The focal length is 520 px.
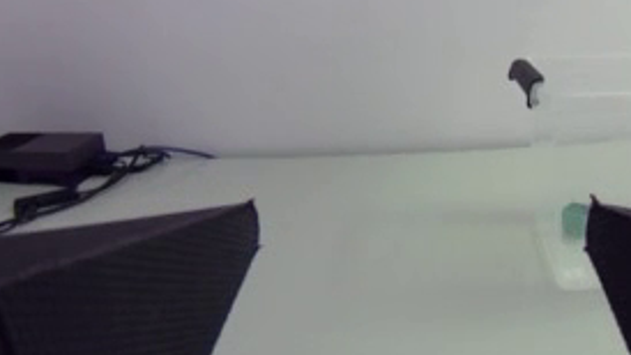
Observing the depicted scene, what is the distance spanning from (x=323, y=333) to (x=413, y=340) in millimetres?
71

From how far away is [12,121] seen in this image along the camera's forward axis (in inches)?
36.77

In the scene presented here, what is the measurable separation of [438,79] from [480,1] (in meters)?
0.135

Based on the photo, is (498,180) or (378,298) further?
(498,180)

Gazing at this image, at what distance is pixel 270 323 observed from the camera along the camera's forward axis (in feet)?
1.403

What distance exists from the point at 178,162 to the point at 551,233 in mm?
625

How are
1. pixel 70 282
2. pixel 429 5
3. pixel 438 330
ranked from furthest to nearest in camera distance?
pixel 429 5, pixel 438 330, pixel 70 282

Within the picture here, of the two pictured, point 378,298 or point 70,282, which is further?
point 378,298

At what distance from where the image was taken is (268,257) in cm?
53.7

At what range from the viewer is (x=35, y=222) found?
0.648 meters

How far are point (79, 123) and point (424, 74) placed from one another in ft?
2.055

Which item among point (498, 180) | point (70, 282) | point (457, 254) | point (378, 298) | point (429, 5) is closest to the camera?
point (70, 282)

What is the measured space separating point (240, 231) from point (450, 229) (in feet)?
1.573

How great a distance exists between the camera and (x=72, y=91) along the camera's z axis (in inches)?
34.64

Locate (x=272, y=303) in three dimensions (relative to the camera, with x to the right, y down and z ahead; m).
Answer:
(-0.041, 0.113, 0.460)

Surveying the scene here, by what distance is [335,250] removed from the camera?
541mm

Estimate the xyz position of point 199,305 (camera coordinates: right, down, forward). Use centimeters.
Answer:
(-2.0, 2.2, 8.7)

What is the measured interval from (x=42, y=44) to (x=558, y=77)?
0.861 metres

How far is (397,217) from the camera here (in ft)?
1.944

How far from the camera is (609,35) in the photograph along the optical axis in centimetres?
68.6

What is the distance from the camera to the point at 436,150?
804 mm

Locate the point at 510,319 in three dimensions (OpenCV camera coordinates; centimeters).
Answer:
(15.0, 11.9, 39.0)

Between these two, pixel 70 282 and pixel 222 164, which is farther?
pixel 222 164
